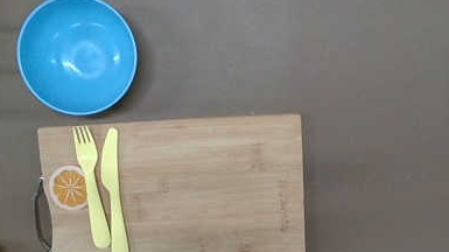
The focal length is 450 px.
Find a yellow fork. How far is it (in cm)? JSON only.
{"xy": [86, 151], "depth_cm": 56.0}
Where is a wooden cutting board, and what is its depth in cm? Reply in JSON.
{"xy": [214, 184], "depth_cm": 57.4}
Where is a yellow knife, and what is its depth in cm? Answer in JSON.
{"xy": [110, 156], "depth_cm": 56.3}
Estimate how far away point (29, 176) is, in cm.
58.0
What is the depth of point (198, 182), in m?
0.574
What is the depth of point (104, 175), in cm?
56.6
